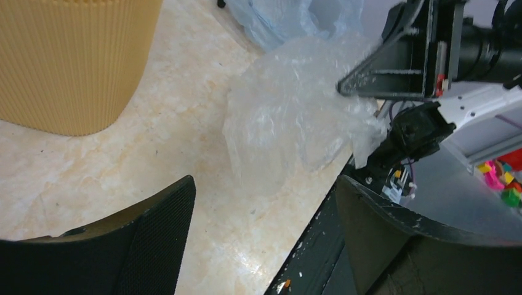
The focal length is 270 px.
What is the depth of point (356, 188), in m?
0.12
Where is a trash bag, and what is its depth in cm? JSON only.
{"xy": [277, 21], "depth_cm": 56.6}
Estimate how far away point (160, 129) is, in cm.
38.0
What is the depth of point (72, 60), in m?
0.22
